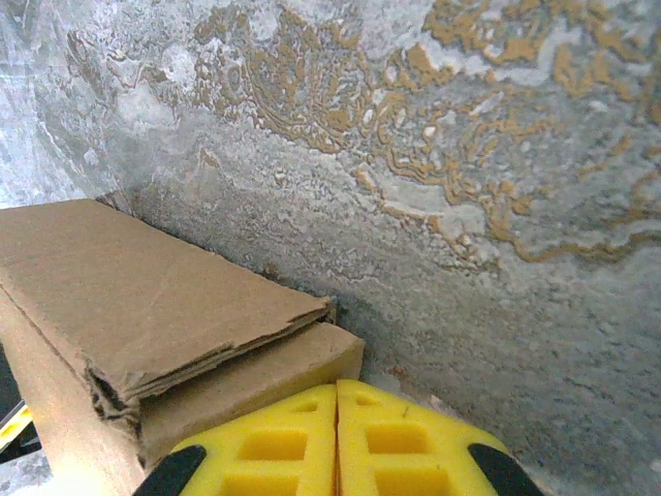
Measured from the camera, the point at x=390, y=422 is 0.071 metres away.
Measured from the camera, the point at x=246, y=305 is 0.099 metres away.
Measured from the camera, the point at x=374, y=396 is 0.082 metres away.
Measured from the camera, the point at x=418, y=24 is 0.068 metres away.
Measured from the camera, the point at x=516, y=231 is 0.068 metres away.
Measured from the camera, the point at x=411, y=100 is 0.073 metres away.
